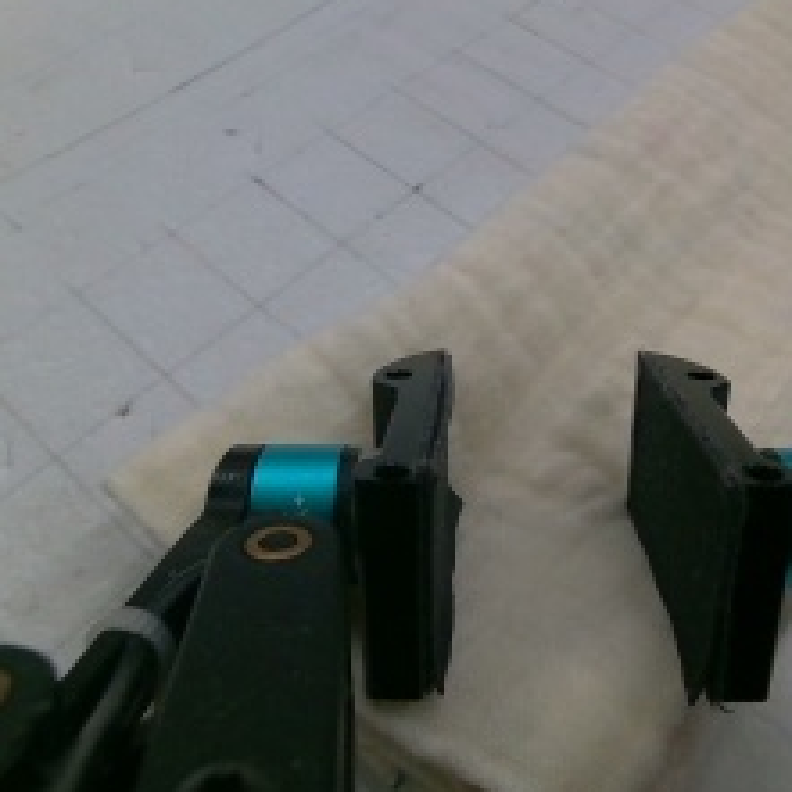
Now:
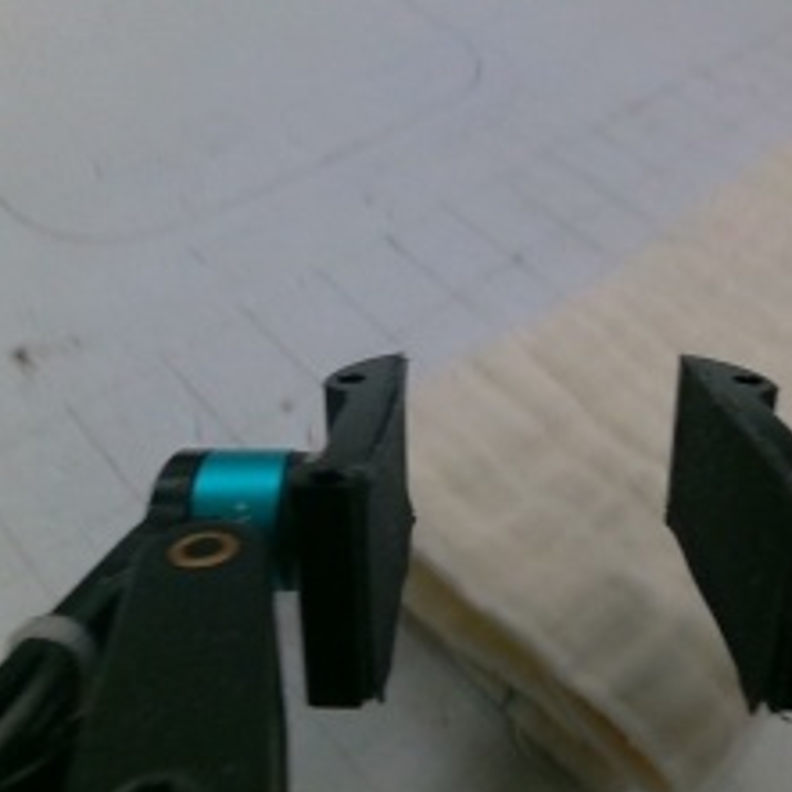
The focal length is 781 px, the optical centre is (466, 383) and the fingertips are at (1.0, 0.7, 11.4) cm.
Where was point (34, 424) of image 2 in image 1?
out of view
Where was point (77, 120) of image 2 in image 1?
out of view
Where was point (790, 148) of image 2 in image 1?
[746, 13]
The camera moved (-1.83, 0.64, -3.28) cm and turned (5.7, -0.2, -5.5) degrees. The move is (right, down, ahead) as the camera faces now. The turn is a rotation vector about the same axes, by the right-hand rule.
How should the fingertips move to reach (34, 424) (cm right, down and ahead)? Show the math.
Same point in image 1: out of view, so can't triangulate
Depth ≈ 14.3 cm
Right of the camera = (x - centre x) × depth / focal length = (34 - 466) × 14.3 / 781 = -7.9 cm
Down from the camera = (y - centre y) × depth / focal length = (424 - 383) × 14.3 / 781 = 0.8 cm
Offset = (right, down, depth) - fingertips = (-7.9, 0.8, 14.3) - (1.0, 0.7, 11.4) = (-8.9, 0.1, 2.9) cm
Would the fingertips close on that exact spot? no
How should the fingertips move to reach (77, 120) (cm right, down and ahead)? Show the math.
Same point in image 1: out of view, so can't triangulate
Depth ≈ 20.0 cm
Right of the camera ≈ -10.1 cm
Down from the camera ≈ -6.8 cm
Offset = (right, down, depth) - fingertips = (-10.1, -6.8, 20.0) - (1.0, 0.7, 11.4) = (-11.1, -7.5, 8.6) cm
Would the fingertips close on that exact spot? no
